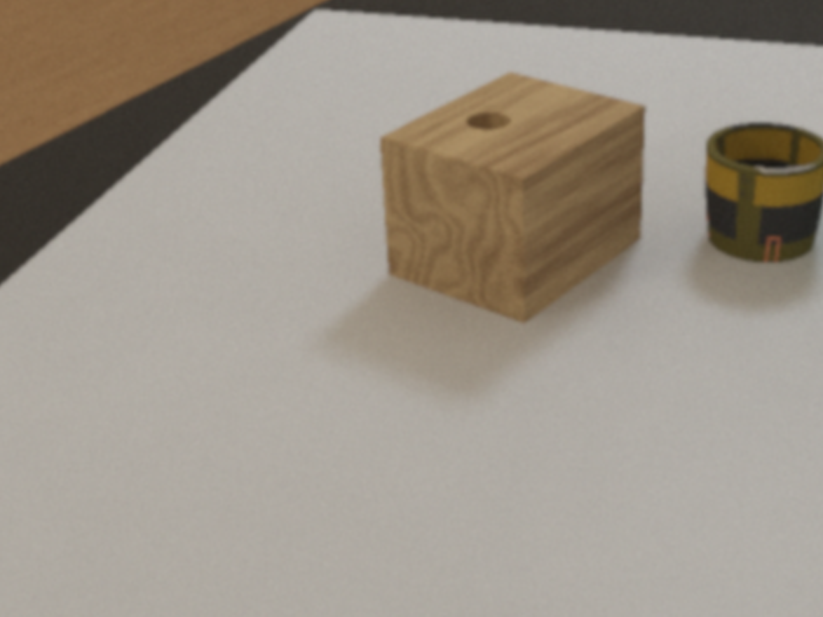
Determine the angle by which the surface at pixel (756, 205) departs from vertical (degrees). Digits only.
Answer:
3
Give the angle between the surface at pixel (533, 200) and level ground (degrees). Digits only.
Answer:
90
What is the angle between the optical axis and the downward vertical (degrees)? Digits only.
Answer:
60
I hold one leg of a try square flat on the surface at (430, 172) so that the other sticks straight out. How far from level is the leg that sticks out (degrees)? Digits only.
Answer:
0
